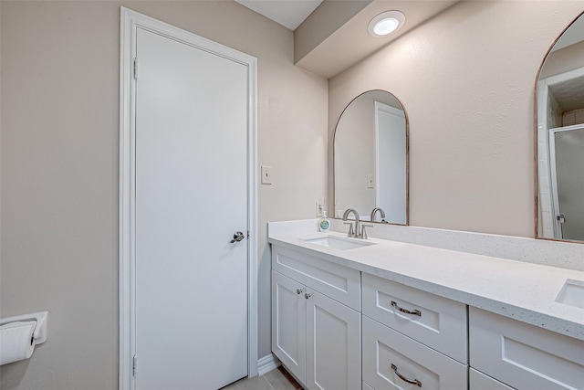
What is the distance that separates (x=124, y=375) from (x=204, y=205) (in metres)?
0.92

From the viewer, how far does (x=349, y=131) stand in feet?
6.26

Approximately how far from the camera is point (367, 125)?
1.77 metres

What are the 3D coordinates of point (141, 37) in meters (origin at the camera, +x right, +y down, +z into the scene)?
(-0.79, -0.83, 1.24)

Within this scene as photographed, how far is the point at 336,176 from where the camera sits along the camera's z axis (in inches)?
78.5

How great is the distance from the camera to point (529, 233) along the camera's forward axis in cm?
104

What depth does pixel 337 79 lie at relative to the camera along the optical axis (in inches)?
78.7

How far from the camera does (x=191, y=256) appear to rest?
4.53 ft

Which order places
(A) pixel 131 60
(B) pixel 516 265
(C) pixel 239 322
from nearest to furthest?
(B) pixel 516 265 → (A) pixel 131 60 → (C) pixel 239 322

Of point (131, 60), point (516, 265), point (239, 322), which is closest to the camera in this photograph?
point (516, 265)

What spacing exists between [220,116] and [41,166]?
2.86 ft

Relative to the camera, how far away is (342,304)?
1137mm

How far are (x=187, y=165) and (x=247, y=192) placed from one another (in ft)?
1.36

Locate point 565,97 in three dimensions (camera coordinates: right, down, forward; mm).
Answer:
(1128, -403, 973)

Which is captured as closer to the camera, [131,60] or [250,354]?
[131,60]

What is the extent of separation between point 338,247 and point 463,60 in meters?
1.32

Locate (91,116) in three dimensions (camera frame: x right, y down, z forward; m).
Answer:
(-0.95, -0.37, 1.12)

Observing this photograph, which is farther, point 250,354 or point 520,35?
point 250,354

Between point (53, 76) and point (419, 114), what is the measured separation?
6.15 feet

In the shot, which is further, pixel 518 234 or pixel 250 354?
pixel 250 354

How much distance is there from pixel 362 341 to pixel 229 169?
1.18 metres

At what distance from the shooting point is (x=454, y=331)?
0.76m

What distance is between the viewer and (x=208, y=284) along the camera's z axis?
1439 mm
